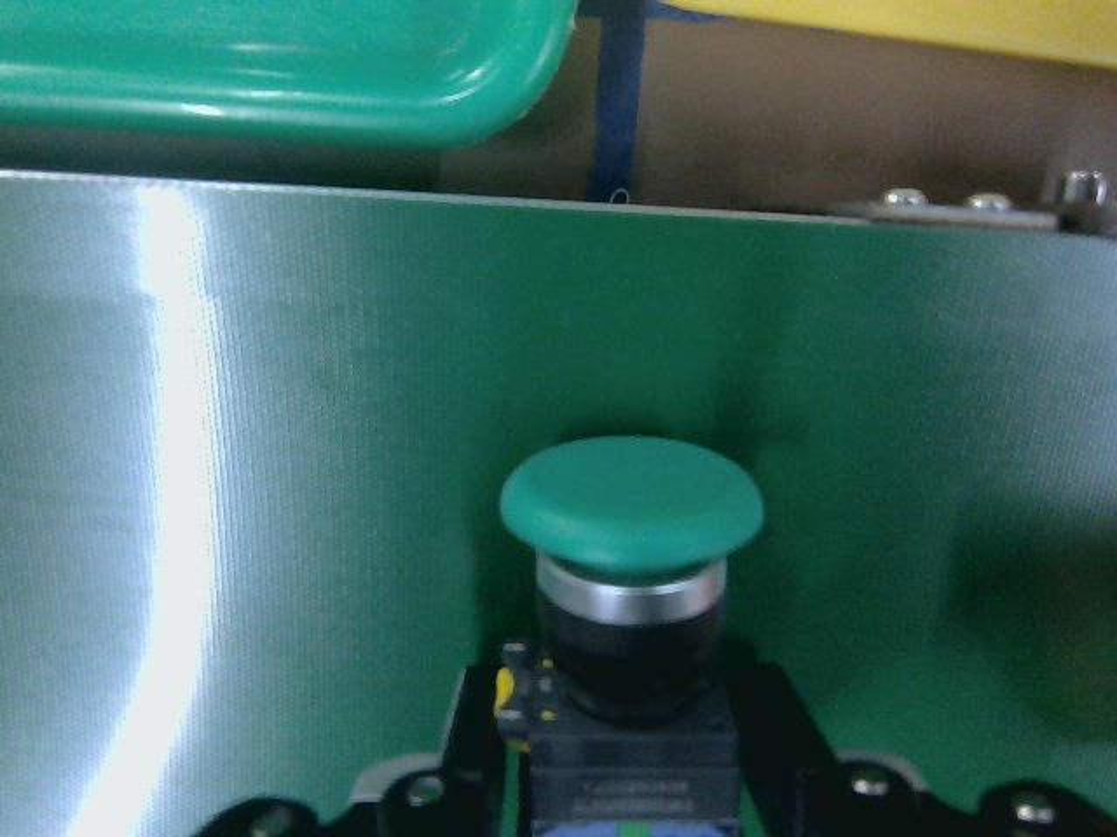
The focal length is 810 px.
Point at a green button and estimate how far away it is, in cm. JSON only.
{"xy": [625, 506], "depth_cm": 12.0}
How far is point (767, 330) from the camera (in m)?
0.134
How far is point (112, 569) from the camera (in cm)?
14.4
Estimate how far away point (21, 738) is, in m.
0.152
